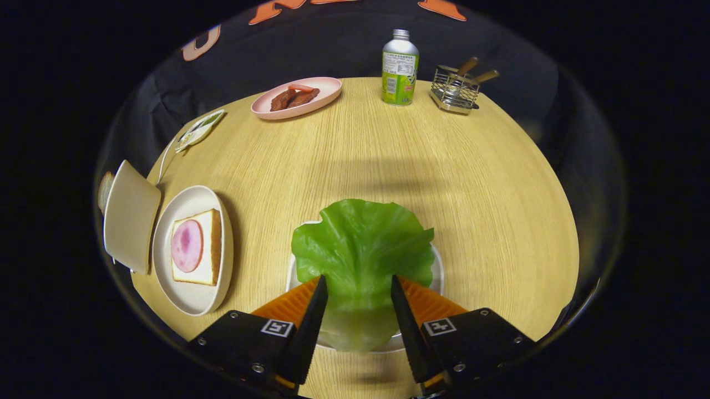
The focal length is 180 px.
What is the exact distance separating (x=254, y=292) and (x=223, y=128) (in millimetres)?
441

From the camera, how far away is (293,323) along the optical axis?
6.9 centimetres

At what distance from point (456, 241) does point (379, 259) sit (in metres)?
0.097

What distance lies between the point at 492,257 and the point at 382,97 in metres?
0.362

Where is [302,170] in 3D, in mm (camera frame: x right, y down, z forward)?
(-76, -54, 229)

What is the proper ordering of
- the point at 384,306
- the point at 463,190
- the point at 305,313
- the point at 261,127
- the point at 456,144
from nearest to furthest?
1. the point at 305,313
2. the point at 384,306
3. the point at 463,190
4. the point at 456,144
5. the point at 261,127

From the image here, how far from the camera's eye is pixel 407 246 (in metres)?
0.144

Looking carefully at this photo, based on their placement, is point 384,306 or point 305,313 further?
point 384,306

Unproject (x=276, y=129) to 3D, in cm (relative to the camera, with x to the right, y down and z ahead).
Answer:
(-15.5, -16.5, 28.5)

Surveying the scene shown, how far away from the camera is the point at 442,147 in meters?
0.242

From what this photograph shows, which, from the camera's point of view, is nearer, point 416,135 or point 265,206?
point 265,206

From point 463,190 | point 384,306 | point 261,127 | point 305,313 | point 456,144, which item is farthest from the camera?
point 261,127

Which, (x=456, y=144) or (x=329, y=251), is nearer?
(x=329, y=251)

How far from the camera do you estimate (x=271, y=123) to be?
0.299 metres

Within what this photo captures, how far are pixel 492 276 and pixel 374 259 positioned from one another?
5.67 inches

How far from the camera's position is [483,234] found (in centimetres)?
17.4

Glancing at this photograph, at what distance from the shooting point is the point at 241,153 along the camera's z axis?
0.261 m

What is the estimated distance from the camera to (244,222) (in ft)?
0.636

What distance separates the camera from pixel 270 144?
0.263m

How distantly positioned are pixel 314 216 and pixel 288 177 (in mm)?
79

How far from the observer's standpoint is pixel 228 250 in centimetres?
15.1

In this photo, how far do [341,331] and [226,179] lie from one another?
0.933ft

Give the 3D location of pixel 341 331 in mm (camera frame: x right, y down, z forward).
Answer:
(-15, 116, 113)
